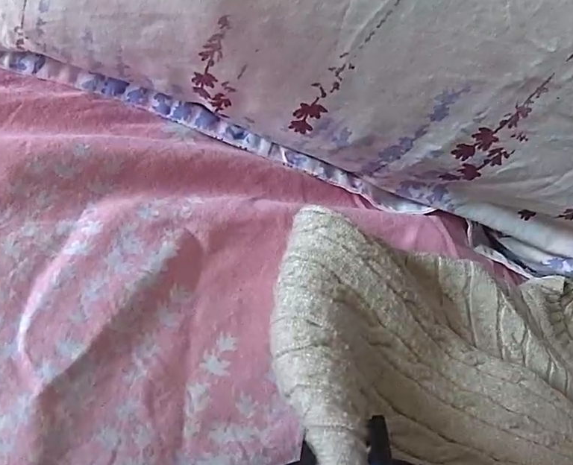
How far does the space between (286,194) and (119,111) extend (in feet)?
0.266

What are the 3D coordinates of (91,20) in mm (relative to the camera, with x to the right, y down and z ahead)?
(-68, -75, 136)

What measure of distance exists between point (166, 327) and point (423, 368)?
83 mm

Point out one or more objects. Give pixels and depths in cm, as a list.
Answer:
- sheet (12,296): 11.4 cm

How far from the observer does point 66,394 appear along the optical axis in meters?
0.104

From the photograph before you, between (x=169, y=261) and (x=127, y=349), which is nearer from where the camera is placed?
(x=127, y=349)

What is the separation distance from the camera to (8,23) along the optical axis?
0.140 metres

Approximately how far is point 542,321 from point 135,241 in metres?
0.187

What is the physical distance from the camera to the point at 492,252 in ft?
0.749

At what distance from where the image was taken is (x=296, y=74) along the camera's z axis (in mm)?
148

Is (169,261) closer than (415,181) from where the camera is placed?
Yes

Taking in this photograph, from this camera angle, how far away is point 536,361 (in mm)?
172

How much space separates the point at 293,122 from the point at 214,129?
0.138 feet

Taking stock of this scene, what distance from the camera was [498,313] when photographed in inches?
6.98

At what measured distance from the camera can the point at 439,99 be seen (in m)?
0.148

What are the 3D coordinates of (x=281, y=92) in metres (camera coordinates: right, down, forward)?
(-0.003, -0.049, 0.157)

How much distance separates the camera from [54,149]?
0.147m

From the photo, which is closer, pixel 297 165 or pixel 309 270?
pixel 309 270
